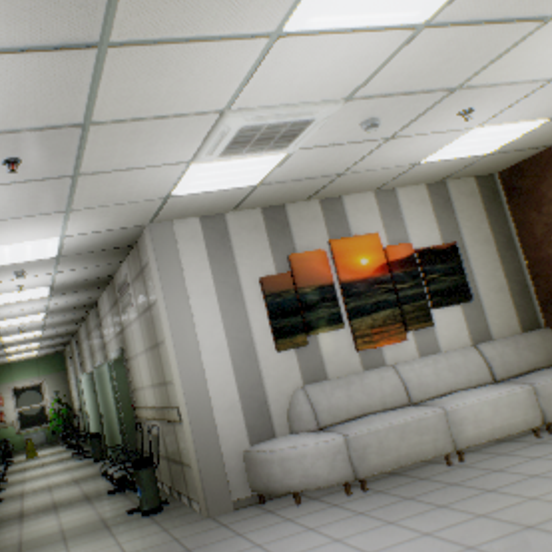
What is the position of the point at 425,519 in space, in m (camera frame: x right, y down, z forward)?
(1.16, 1.95, 5.40)

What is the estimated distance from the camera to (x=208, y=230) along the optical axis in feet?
24.7

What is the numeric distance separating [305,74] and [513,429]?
4983 millimetres

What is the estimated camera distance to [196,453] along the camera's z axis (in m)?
6.93

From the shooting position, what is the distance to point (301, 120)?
4.97m

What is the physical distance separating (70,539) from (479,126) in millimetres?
6283

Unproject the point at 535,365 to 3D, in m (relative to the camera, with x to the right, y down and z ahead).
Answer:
(3.17, 1.10, 8.48)

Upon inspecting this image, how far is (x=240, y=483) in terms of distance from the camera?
708 centimetres

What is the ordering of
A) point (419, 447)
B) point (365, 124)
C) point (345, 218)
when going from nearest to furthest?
point (365, 124), point (419, 447), point (345, 218)

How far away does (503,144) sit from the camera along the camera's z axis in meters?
7.64

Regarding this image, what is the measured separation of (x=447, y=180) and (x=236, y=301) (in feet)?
11.5

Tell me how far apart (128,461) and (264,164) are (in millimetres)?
5404

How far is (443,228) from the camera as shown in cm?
875

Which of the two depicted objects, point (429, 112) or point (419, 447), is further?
point (419, 447)

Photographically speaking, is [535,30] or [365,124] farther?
[365,124]

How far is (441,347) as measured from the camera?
837cm

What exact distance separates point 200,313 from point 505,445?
3728 mm

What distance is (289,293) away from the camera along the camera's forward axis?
7.66m

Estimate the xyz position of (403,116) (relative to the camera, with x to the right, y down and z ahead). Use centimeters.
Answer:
(108, -140, 570)

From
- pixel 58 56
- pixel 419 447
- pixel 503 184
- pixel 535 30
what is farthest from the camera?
pixel 503 184

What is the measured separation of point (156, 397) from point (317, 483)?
2.85 metres

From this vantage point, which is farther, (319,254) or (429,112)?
(319,254)

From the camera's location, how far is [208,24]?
131 inches
